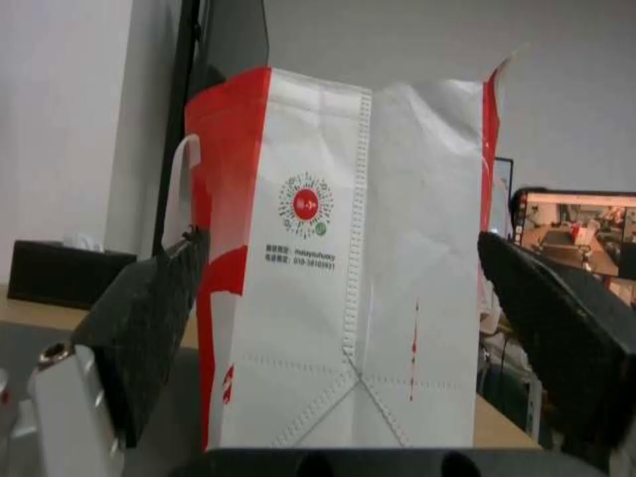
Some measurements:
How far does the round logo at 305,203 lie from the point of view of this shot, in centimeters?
Estimated at 27.6 cm.
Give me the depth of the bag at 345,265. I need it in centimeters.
It's about 26.7 cm away.
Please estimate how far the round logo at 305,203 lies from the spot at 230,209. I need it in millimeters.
That's roughly 69 mm.
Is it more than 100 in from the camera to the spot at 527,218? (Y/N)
N
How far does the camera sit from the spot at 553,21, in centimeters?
Somewhere near 307.7 cm.
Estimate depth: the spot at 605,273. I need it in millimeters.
Roughly 1111 mm from the viewpoint.
